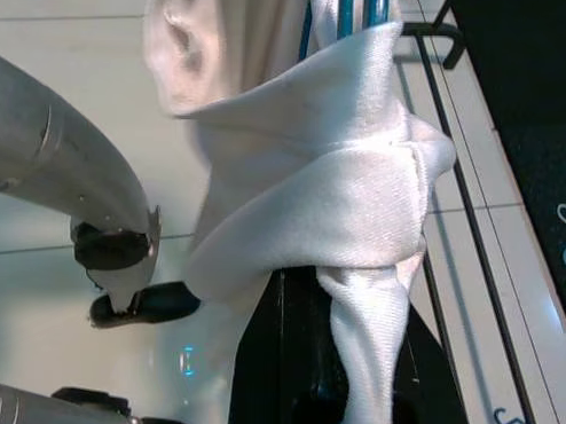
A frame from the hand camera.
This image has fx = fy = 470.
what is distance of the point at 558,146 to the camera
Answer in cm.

The distance between the lens and the point at 558,146 is 104.5 cm.

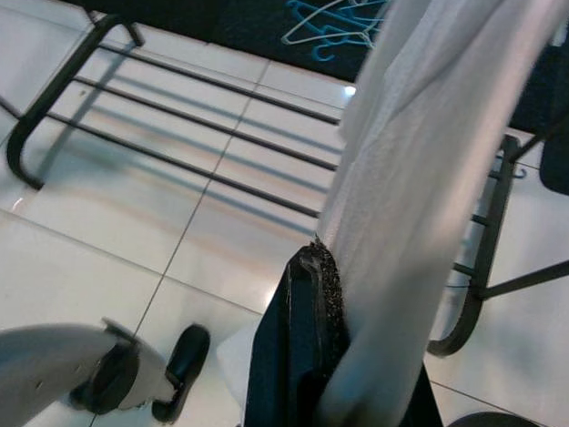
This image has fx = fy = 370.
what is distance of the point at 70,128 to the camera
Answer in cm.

The distance between the lens and the point at 70,128 is 95.2 cm.

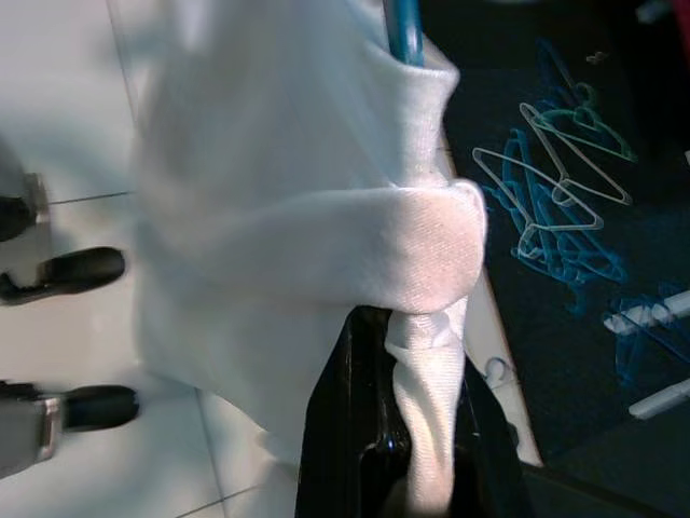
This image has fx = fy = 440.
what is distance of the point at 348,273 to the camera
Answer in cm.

The distance between the lens and the point at 348,273 is 8.8 cm.

